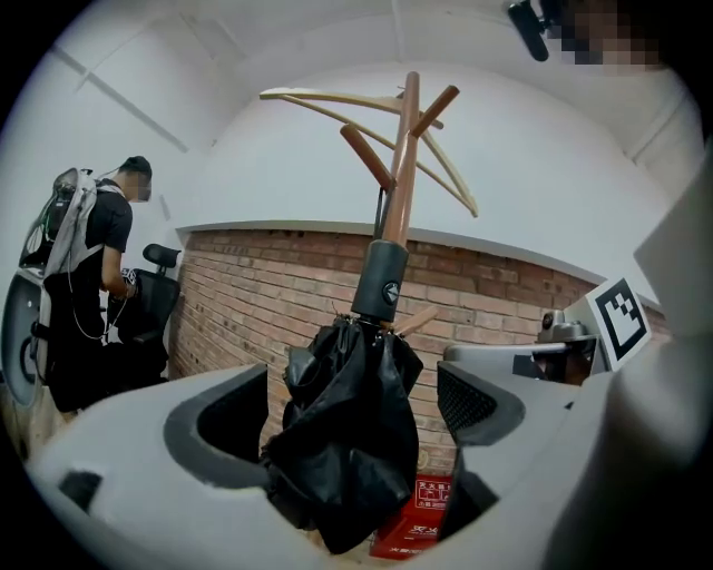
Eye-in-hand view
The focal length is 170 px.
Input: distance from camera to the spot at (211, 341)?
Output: 79 cm
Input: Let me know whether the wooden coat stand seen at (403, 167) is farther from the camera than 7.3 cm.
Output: yes
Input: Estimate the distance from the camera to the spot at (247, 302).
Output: 75 cm
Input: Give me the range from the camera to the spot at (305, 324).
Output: 66 cm
